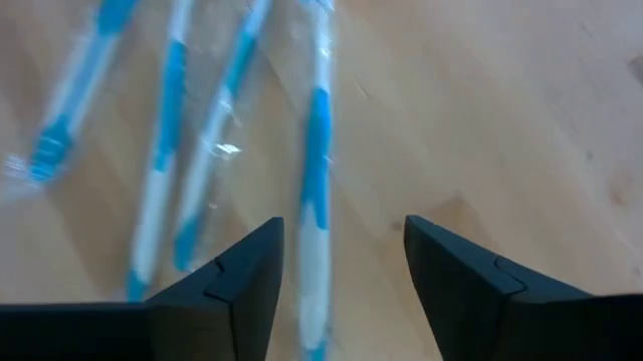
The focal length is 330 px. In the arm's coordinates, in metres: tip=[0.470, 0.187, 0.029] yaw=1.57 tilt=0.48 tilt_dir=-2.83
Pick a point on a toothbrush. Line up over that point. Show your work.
Toothbrush: at (92, 55)
Going straight down, the gripper lands at: (355, 227)
Gap right in the image ≈ -0.123 m
Gap up in the image ≈ 0.080 m
Image right, in the arm's axes = (cos(yaw), sin(yaw)) = (cos(1.57), sin(1.57)) = (0.001, 1.000)
Image up, in the arm's axes = (-sin(yaw), cos(yaw)) = (-1.000, 0.001)
Move = gap right × image right + gap up × image up = -0.123 × (0.001, 1.000) + 0.080 × (-1.000, 0.001) = (-0.080, -0.123) m
Goal = tip + move = (0.470, 0.187) + (-0.080, -0.123) = (0.390, 0.064) m
Length of the move = √((-0.080)² + (-0.123)²) = 0.147 m
Lined up to begin with (within 0.02 m)? 0.147 ≥ 0.02, so no
